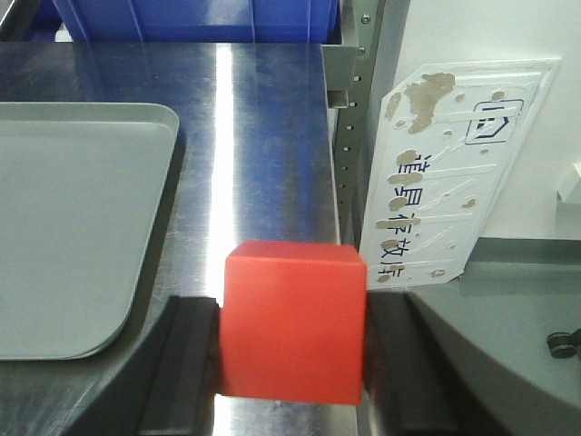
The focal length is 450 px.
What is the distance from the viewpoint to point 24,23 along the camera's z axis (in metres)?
0.585

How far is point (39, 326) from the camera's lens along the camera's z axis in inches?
11.47

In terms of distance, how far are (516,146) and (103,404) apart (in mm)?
987

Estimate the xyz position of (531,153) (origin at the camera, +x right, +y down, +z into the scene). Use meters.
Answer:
(0.509, -0.103, 0.949)

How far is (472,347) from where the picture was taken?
86mm

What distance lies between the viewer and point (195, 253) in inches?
12.94

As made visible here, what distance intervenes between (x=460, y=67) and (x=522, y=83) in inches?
5.13

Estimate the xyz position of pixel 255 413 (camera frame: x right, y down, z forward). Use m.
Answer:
(-0.019, 0.122, 0.260)

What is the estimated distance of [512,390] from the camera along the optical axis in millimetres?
72

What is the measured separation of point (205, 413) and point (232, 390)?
0.87 inches

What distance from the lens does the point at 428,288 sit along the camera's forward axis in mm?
1234

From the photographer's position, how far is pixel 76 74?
0.487 m

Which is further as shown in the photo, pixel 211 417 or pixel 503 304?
pixel 503 304

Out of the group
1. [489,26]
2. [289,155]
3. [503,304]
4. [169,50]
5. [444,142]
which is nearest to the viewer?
[289,155]

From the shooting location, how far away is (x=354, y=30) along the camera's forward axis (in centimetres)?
58.4

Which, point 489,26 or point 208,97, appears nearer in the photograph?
point 208,97

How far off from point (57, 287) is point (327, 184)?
0.701ft

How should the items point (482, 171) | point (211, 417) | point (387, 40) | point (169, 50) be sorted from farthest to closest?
point (482, 171) > point (387, 40) > point (169, 50) > point (211, 417)

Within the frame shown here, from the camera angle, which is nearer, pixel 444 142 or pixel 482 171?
pixel 444 142

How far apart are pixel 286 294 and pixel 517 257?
129.3 centimetres

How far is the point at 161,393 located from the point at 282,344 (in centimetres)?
3.1

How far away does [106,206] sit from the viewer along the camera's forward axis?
355 millimetres

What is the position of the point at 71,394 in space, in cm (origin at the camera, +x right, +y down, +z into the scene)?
(-12.7, 11.3, 26.5)
